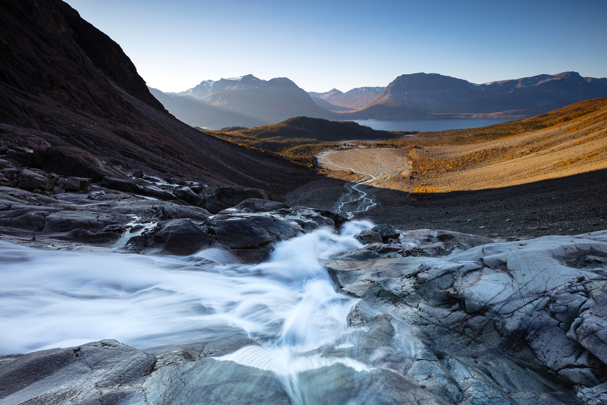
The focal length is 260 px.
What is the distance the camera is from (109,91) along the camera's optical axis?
26922 millimetres

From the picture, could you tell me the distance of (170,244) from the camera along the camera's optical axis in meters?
7.76

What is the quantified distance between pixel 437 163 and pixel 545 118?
1845 inches

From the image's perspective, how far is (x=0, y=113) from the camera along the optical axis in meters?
13.1

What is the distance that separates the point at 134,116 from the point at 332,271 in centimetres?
2881

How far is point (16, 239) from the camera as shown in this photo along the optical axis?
6.25 meters

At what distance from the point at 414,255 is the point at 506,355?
364cm

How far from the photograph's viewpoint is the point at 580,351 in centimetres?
329

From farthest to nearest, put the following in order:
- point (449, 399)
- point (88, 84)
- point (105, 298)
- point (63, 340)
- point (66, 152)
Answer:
point (88, 84) > point (66, 152) > point (105, 298) > point (63, 340) > point (449, 399)

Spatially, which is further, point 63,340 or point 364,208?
point 364,208

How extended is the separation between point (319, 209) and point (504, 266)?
10.1 meters

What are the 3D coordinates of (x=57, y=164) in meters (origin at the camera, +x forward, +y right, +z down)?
(10.99, -10.35, -1.59)

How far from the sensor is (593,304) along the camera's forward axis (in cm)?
342

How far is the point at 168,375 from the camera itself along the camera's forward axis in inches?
131

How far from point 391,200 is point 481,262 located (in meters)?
18.2

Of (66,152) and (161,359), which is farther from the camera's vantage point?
(66,152)

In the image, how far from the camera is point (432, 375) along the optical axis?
3.45 meters

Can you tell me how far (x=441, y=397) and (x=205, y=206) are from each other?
12967 millimetres

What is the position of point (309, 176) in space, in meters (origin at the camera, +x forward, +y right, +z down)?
(34.06, 0.82, -3.41)

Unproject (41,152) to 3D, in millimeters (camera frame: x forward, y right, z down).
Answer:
(10969, -10995, -2100)

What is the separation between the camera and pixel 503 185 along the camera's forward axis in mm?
18984

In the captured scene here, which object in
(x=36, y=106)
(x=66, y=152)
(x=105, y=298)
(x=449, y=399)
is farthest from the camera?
(x=36, y=106)

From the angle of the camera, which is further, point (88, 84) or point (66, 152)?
point (88, 84)
